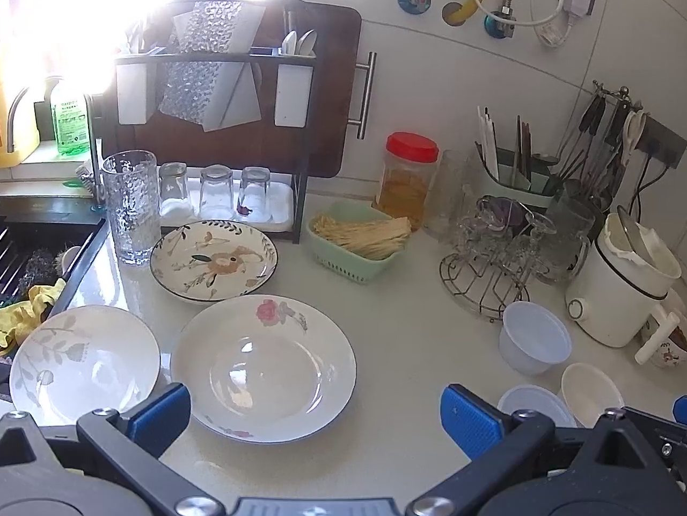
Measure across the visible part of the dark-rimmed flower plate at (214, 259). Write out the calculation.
Physical span ~ 17.9 cm
Opposite edges: (151, 269), (276, 251)
Span in the image = sqrt((276 - 151)**2 + (269 - 251)**2) = 126 px
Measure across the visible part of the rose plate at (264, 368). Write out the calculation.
Physical span ~ 19.6 cm
Opposite edges: (175, 344), (351, 394)
Span in the image = sqrt((351 - 175)**2 + (394 - 344)**2) = 183 px
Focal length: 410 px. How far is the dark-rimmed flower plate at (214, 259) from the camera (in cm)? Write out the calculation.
Depth = focal length * physical span / span in the image = 410 * 17.9 / 126 = 58.2 cm
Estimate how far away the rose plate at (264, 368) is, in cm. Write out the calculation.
Depth = focal length * physical span / span in the image = 410 * 19.6 / 183 = 43.9 cm
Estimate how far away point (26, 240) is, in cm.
62.1
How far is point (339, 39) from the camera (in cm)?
54.1
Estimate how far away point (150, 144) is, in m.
0.589
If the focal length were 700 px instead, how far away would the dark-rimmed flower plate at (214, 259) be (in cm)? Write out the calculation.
Depth = focal length * physical span / span in the image = 700 * 17.9 / 126 = 99.4 cm
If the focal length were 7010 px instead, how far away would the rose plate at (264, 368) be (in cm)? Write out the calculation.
Depth = focal length * physical span / span in the image = 7010 * 19.6 / 183 = 750.8 cm
